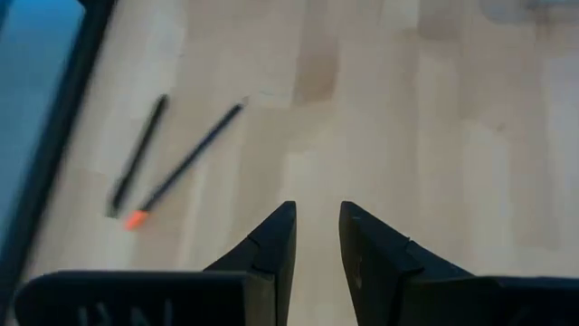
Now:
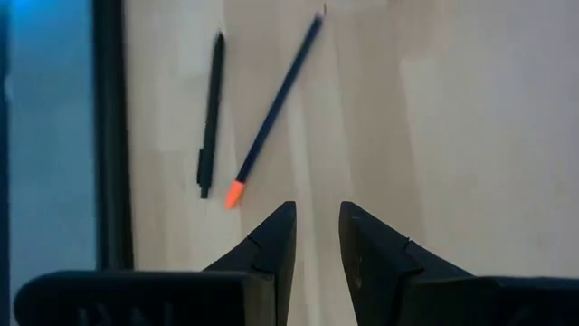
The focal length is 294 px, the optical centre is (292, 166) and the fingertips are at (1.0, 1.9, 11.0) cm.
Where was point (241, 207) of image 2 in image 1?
[140, 230]
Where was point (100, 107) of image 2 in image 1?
[48, 126]
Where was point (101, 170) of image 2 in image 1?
[29, 176]
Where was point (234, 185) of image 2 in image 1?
[138, 211]
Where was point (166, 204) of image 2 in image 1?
[78, 214]
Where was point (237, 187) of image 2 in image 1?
[140, 214]
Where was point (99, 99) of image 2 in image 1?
[49, 119]
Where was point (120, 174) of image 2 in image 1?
[46, 182]
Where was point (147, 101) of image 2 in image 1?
[90, 129]
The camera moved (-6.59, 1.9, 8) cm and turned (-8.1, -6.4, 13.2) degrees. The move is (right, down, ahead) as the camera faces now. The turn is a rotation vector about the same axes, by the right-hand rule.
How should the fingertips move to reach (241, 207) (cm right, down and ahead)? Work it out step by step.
Match in image 1: (140, 230)
Lens distortion: small
With the camera's turn undone = (140, 230) rotated by (8.1, 6.4, -13.2) degrees = (195, 213)
Shift in x = 195 - 241 = -46 px
Pixels from centre = 195 - 292 = -97 px
Depth = (focal length · move right - pixels from centre · move ahead) / shift = (294 · (-6.59) - (-97) · 8) / (-46) = (-1937.46 - (-776)) / (-46) = -1161.46 / (-46) = 25.2 cm
Right of the camera = (x - centre x) · depth / focal length = (241 - 292) · 25.2 / 294 = -4.4 cm
Down from the camera = (y - centre y) · depth / focal length = (207 - 166) · 25.2 / 294 = 3.5 cm
Offset = (right, down, depth) - fingertips = (-4.4, 3.5, 25.2) - (1.0, 1.9, 11.0) = (-5.4, 1.6, 14.2) cm
If I closed now, would that point be between the fingertips? no
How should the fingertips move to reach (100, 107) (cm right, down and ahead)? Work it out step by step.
Match in image 1: (48, 126)
Lens distortion: small
With the camera's turn undone = (48, 126) rotated by (8.1, 6.4, -13.2) degrees = (89, 138)
Shift in y = 138 - 107 = 31 px
Pixels from centre = 138 - 166 = -28 px
Depth = (focal length · move down - pixels from centre · move ahead) / shift = (294 · 1.9 - (-28) · 8) / 31 = (558.6 - (-224)) / 31 = 782.6 / 31 = 25.2 cm
Right of the camera ≈ -16.6 cm
Down from the camera ≈ -5.1 cm
Offset = (right, down, depth) - fingertips = (-16.6, -5.1, 25.2) - (1.0, 1.9, 11.0) = (-17.6, -7.0, 14.2) cm
If I closed now, would that point be between the fingertips? no
